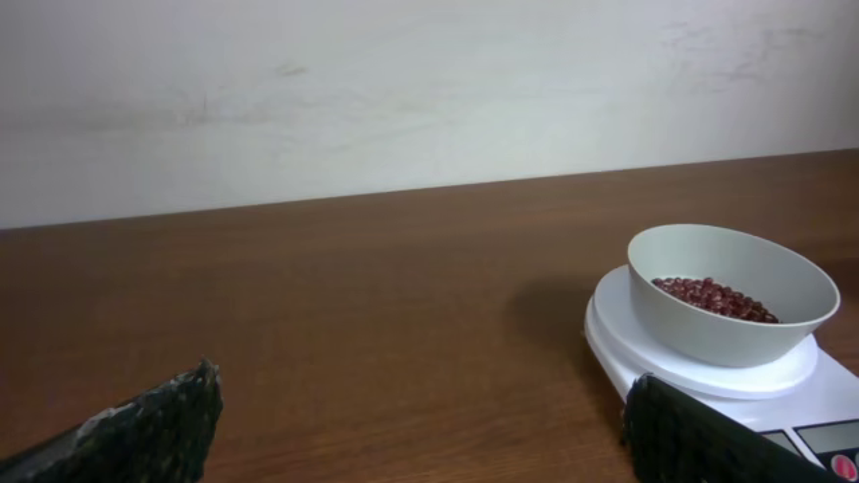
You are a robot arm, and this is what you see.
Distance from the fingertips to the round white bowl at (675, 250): 31.7 centimetres.
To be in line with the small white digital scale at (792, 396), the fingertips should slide 23.0 centimetres right.
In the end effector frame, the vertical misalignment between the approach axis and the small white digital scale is 13.5 centimetres down.
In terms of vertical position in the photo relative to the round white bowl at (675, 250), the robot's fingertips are further down.
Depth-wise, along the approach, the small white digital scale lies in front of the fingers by 13.2 centimetres.
